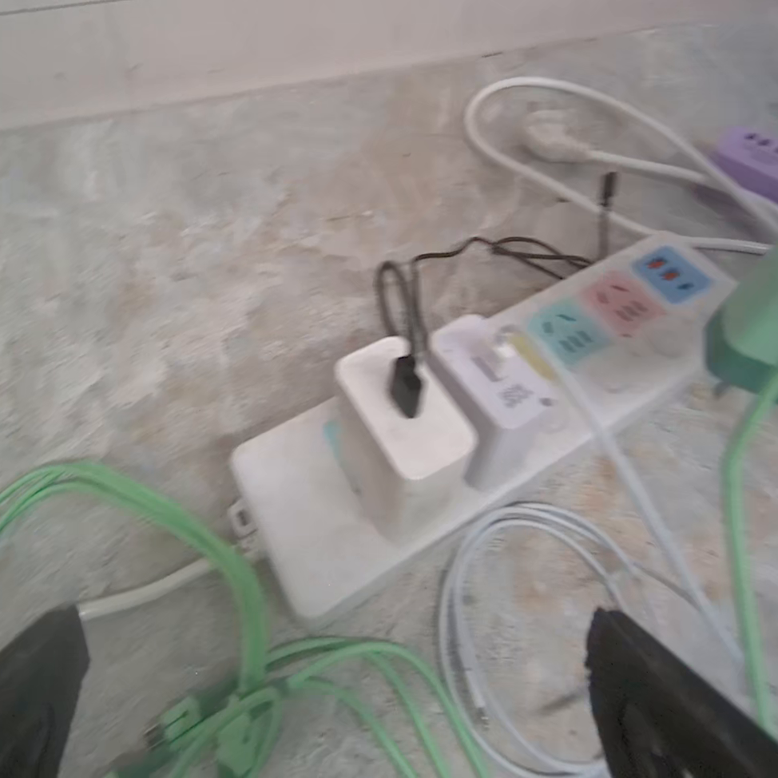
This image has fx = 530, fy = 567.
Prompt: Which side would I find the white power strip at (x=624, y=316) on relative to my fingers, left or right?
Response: Right

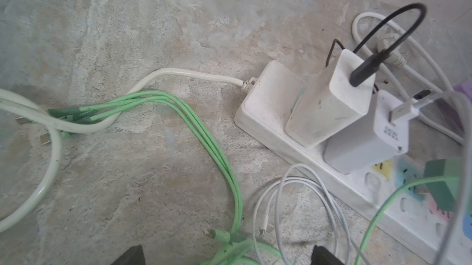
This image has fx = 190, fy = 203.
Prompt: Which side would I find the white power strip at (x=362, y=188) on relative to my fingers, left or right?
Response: Right

